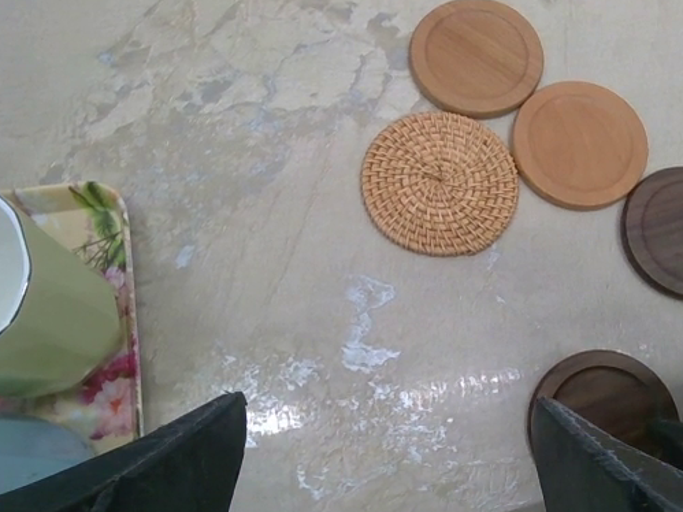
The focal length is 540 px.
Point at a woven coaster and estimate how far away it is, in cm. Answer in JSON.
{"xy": [440, 182], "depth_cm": 33.5}
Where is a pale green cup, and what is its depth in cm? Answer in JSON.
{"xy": [40, 316], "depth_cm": 20.9}
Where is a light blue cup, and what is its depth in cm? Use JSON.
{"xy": [13, 453], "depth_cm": 20.8}
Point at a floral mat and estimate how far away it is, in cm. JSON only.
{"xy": [118, 378], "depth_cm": 29.9}
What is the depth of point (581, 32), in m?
0.37
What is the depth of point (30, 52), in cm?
34.4
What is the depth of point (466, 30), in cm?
35.8
